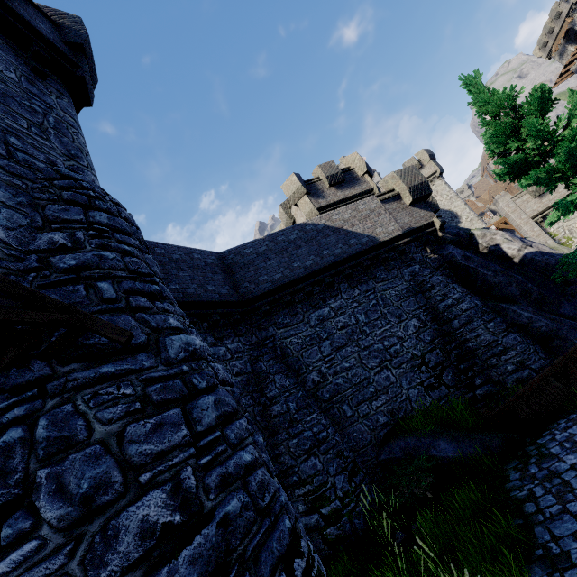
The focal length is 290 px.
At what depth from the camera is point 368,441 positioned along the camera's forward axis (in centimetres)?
1012

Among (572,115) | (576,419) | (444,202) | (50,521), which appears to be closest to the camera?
(50,521)

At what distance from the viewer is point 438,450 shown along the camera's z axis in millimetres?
8734

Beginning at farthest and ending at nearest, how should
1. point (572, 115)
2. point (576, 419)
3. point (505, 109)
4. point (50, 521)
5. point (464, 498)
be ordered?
point (505, 109) > point (572, 115) > point (576, 419) > point (464, 498) > point (50, 521)

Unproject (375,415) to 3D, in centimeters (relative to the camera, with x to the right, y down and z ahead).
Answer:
(317, 462, 1052)

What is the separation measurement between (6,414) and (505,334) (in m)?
13.4

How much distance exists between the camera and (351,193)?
2020cm

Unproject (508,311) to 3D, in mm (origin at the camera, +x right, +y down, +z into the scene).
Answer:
(8489, 889, 11156)

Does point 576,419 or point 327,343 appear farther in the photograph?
point 327,343

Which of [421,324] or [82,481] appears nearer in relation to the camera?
[82,481]

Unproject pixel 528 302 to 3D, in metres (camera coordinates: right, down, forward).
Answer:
(9.56, 0.56, 11.48)

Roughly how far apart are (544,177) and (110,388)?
13.9 m

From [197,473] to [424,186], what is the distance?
50.5 feet

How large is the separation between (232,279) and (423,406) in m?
8.51

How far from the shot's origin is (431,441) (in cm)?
903

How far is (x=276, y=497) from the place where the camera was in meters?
4.16

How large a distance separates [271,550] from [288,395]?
6329mm

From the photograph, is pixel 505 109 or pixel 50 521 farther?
pixel 505 109

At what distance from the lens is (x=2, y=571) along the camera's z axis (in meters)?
2.22

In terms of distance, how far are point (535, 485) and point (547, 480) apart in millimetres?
249

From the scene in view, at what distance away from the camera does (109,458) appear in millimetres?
2791

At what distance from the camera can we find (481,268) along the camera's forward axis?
1274 centimetres

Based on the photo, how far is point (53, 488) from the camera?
2615mm
